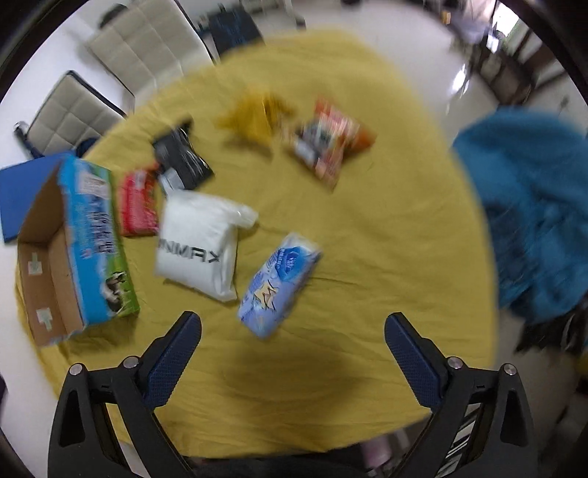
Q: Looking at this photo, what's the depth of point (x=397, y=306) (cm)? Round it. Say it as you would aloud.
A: twenty-three centimetres
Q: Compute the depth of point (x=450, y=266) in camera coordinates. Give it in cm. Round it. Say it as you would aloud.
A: twenty-two centimetres
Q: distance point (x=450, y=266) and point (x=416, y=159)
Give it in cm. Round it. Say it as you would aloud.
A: thirteen centimetres
